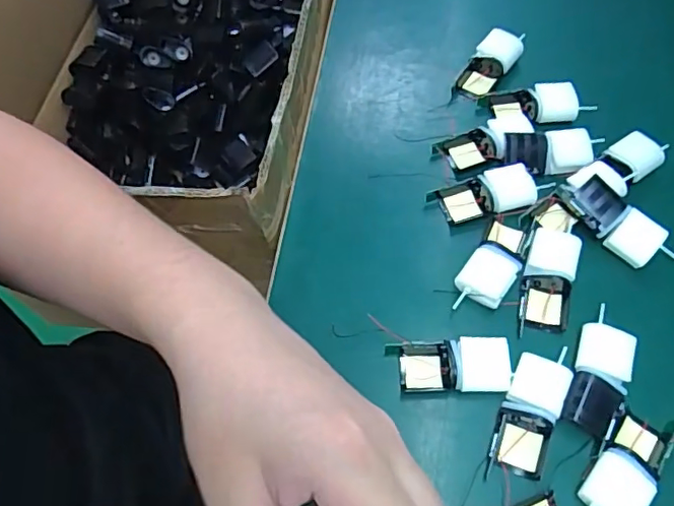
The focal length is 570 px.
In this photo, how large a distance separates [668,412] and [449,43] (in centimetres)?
38.5

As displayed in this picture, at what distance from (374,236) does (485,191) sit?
0.101 m

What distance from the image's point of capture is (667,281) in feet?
1.388

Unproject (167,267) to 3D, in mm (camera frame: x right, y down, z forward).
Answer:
(-78, 7, 270)

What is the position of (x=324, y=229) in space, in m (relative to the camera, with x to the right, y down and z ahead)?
(-0.010, -0.019, 0.461)

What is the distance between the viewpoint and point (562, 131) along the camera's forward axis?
48.0 cm

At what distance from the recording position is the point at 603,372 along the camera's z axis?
1.248 feet

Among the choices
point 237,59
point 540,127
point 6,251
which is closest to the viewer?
point 6,251

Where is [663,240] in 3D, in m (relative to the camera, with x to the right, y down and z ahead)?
(0.254, -0.010, 0.423)

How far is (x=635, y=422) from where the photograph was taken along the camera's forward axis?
377 mm

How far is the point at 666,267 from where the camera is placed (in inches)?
16.78

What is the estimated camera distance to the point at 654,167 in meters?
0.471

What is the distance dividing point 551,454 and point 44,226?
0.335m

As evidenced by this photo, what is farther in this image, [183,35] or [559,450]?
[183,35]

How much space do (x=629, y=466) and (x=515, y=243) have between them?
0.183m

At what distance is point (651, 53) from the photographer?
55.0 cm

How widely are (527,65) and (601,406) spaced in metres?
0.335

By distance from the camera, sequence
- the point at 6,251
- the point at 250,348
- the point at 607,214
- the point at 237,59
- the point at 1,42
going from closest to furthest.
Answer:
1. the point at 250,348
2. the point at 6,251
3. the point at 607,214
4. the point at 1,42
5. the point at 237,59

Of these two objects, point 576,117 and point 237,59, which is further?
point 237,59

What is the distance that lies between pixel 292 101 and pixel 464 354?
0.830ft

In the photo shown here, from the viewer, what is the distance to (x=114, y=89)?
714mm

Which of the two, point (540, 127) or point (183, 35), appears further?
point (183, 35)

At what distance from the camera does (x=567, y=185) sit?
450 millimetres
